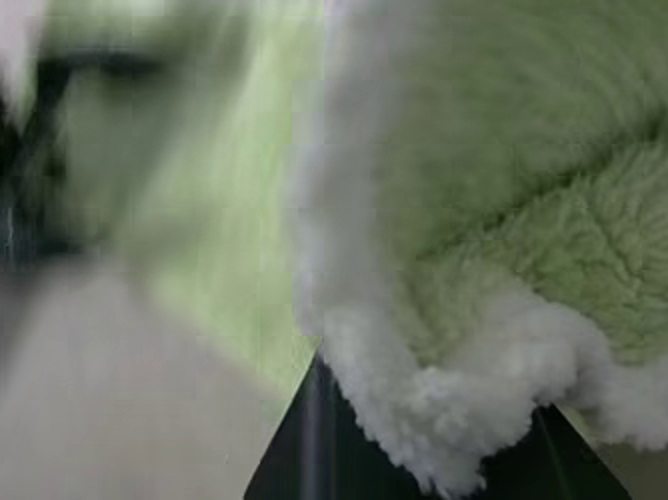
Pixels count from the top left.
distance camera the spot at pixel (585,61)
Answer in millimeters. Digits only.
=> 84
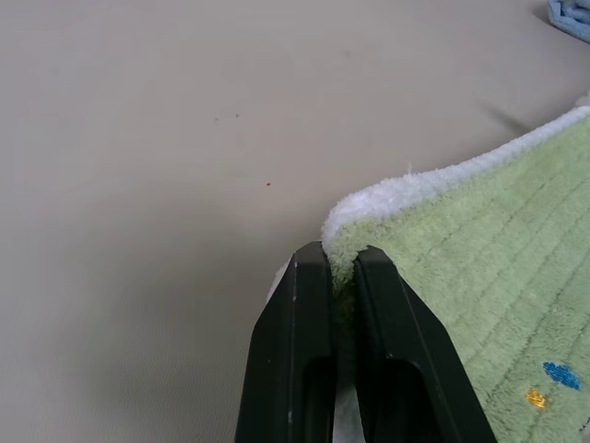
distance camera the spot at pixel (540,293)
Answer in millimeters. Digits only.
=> 123
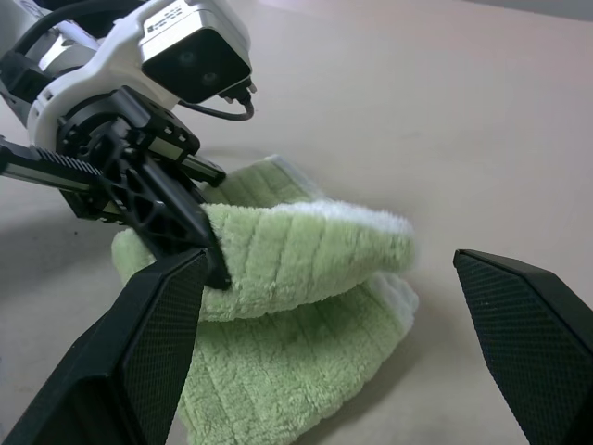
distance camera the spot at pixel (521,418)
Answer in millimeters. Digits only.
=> 74
